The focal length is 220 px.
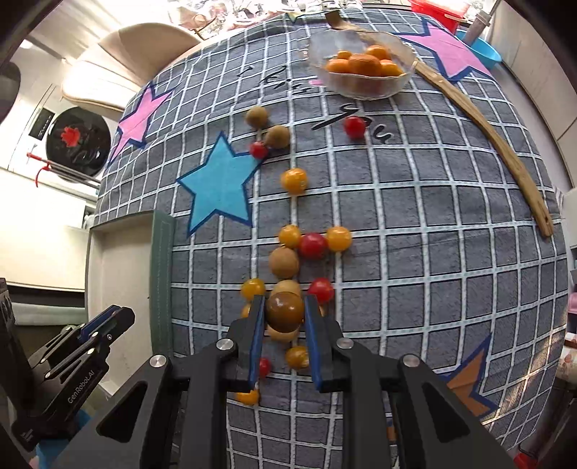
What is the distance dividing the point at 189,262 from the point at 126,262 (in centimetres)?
13.6

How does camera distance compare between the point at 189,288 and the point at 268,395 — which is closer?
the point at 268,395

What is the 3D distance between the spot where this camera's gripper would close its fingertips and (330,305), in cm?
6.7

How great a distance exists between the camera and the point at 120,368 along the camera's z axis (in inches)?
10.00

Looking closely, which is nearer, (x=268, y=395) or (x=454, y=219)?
(x=454, y=219)

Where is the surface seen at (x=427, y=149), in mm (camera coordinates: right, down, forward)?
(146, -97, 173)

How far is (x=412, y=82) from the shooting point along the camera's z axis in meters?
0.184

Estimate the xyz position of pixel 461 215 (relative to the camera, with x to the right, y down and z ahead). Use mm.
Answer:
(166, -28, 155)

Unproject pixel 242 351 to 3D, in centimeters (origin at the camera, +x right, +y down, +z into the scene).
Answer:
(-1.5, 3.8, 7.3)

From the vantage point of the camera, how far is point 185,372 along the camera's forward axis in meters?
0.061

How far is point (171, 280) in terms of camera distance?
24.1 centimetres

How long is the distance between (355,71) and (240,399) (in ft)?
1.141

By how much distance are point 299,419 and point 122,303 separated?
0.290m

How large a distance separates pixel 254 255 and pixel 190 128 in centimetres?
21.3

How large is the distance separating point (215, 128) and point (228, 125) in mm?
20

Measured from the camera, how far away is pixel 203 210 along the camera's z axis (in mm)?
241

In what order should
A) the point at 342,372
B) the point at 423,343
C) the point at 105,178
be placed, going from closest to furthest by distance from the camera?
the point at 342,372, the point at 423,343, the point at 105,178

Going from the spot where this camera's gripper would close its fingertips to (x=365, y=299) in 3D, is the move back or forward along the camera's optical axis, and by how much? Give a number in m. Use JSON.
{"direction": "forward", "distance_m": 0.045}

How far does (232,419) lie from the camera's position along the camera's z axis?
0.191 metres

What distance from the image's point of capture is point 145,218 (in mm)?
244

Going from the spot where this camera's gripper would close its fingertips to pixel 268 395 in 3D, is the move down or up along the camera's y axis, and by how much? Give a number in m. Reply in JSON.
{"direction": "down", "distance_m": 0.113}

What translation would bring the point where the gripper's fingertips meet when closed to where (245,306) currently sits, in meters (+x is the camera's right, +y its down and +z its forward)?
(-0.036, 0.020, 0.068)

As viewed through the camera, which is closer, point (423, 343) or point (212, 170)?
point (423, 343)

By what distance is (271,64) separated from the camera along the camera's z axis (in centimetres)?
25.4

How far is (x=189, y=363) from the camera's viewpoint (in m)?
0.066

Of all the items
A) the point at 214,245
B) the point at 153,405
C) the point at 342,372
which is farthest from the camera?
the point at 214,245

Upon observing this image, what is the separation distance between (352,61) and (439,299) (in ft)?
0.800
